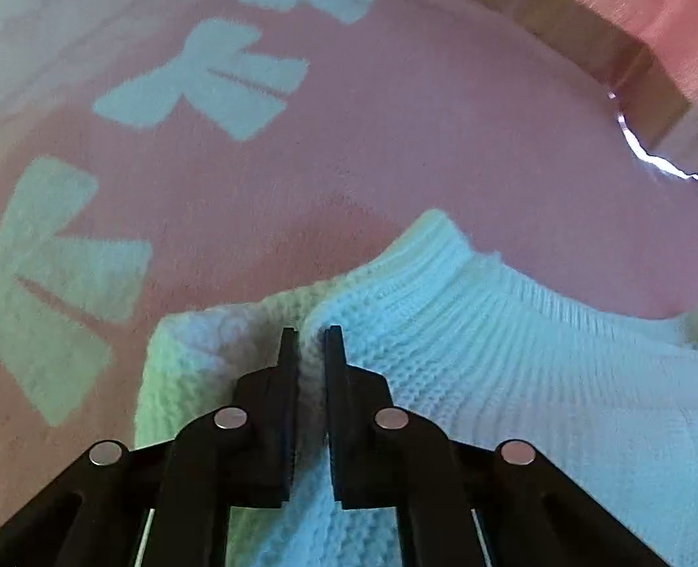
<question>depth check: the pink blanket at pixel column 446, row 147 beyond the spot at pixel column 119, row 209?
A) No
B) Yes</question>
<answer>B) Yes</answer>
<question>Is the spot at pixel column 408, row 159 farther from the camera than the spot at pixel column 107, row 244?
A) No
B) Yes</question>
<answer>B) Yes</answer>
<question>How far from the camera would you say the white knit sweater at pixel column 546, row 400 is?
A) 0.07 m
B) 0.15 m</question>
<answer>B) 0.15 m</answer>
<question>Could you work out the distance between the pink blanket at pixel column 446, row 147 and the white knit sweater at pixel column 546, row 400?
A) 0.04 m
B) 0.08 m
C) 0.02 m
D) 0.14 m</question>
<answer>D) 0.14 m</answer>
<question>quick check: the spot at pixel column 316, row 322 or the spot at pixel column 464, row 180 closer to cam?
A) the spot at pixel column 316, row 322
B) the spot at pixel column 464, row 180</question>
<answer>A) the spot at pixel column 316, row 322</answer>
